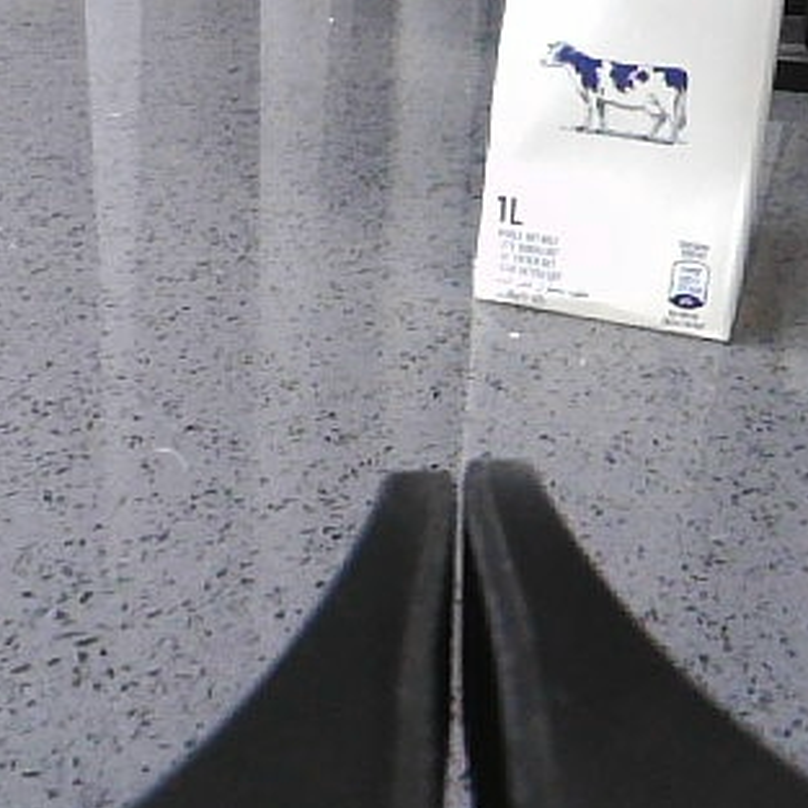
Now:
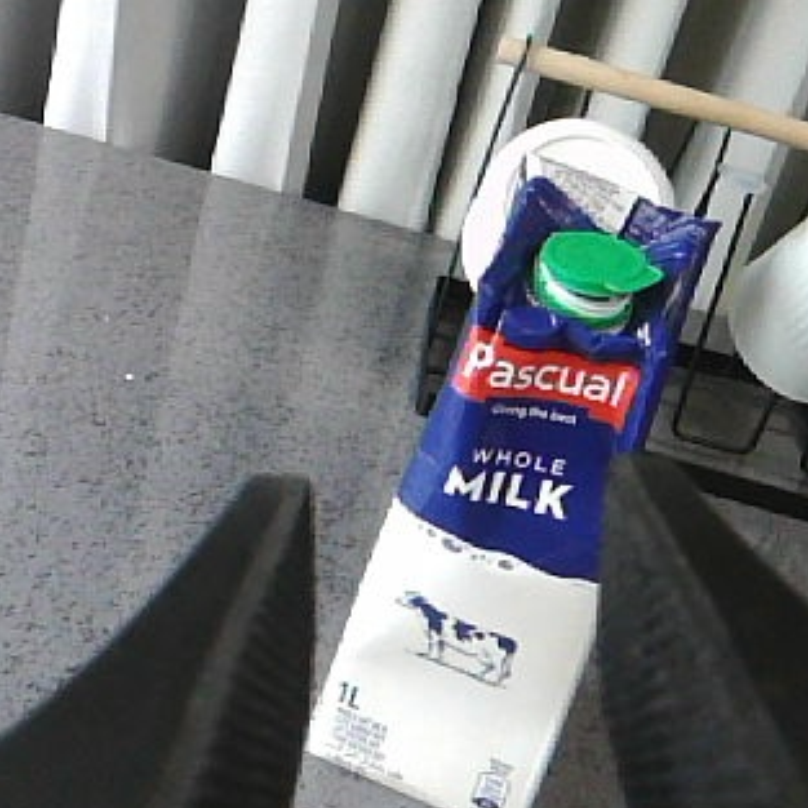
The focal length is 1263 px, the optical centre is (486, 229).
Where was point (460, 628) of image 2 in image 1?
[619, 73]
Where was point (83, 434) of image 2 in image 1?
[175, 114]
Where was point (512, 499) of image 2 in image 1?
out of view
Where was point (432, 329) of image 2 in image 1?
hidden
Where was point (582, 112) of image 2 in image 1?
out of view
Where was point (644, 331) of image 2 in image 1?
out of view
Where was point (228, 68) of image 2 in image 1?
out of view
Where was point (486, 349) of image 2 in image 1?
out of view
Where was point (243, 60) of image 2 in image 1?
out of view
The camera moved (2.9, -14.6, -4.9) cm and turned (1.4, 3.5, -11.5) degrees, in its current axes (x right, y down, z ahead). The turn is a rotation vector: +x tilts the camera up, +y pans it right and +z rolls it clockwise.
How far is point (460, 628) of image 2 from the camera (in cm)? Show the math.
Same point in image 1: (619, 73)
Lens distortion: small
Without the rotation = (619, 73) rotated by (-1.4, -3.5, 11.5) degrees = (567, 126)
Disparity in y = 126 - 628 = -502 px
Pixels from centre = 126 - 229 = -103 px
Depth = (focal length * move down - pixels from centre * move ahead) / disparity = (1263 * (-14.6) - (-103) * (-4.9)) / (-502) = (-18439.8 - 504.7) / (-502) = -18944.5 / (-502) = 37.7 cm
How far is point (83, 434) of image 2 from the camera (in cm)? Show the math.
Same point in image 1: (175, 114)
Lens distortion: small
Without the rotation = (175, 114) rotated by (-1.4, -3.5, 11.5) degrees = (120, 75)
Disparity in y = 75 - 434 = -359 px
Pixels from centre = 75 - 229 = -154 px
Depth = (focal length * move down - pixels from centre * move ahead) / disparity = (1263 * (-14.6) - (-154) * (-4.9)) / (-359) = (-18439.8 - 754.6) / (-359) = -19194.4 / (-359) = 53.5 cm
